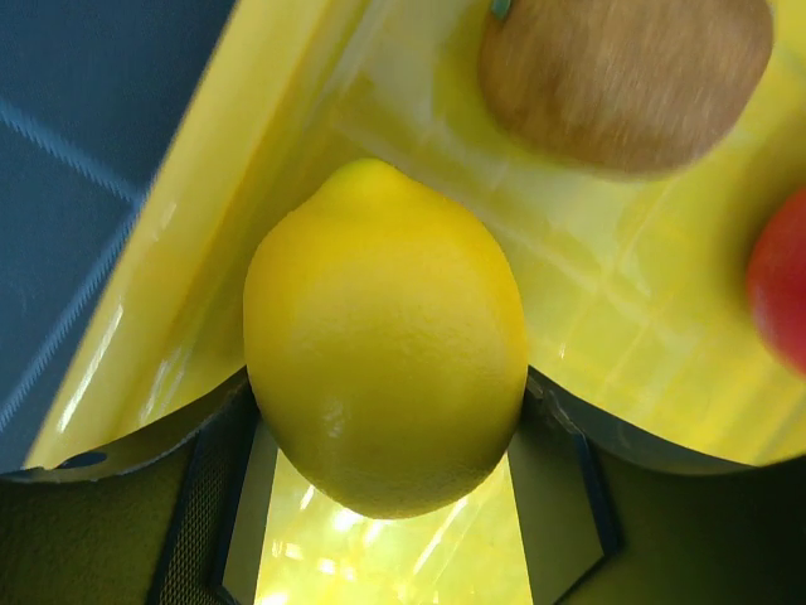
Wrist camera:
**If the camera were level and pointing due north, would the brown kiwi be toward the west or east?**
east

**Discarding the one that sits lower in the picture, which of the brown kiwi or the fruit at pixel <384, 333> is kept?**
the brown kiwi

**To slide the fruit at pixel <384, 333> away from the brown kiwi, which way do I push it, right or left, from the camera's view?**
left

